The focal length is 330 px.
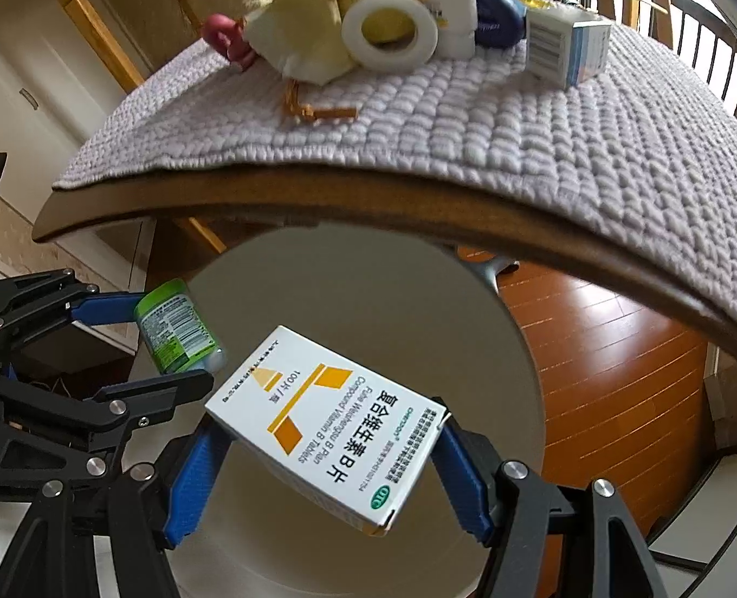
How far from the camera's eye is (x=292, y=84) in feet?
0.501

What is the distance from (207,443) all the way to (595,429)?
102.7cm

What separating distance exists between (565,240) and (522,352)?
8.2 centimetres

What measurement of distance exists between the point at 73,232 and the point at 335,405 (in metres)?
0.245

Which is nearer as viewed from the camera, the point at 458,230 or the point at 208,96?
the point at 458,230

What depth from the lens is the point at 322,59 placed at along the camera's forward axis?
142 mm

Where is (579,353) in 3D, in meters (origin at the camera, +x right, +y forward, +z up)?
(0.641, 0.849, -0.149)

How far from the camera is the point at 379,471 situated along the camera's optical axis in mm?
72

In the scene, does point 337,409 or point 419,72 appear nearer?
point 337,409

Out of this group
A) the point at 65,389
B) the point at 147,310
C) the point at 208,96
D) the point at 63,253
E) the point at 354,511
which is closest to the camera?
the point at 354,511

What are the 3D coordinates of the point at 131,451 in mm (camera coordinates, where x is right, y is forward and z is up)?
(-169, 177, -109)

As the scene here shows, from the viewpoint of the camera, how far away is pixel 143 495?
0.053 m

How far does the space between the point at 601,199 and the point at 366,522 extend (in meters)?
0.123

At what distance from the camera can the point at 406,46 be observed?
0.140m

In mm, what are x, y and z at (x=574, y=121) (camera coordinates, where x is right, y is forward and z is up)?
(95, 113, 81)

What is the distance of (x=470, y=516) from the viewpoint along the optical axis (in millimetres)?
67

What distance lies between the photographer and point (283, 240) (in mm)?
214

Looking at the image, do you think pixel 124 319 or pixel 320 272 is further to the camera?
pixel 320 272

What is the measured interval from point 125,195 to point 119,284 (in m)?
1.323

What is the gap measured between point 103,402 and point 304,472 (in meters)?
0.085

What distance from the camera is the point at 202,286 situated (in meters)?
0.220

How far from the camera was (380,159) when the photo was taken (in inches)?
4.62

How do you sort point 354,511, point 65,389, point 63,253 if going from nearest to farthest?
point 354,511
point 63,253
point 65,389
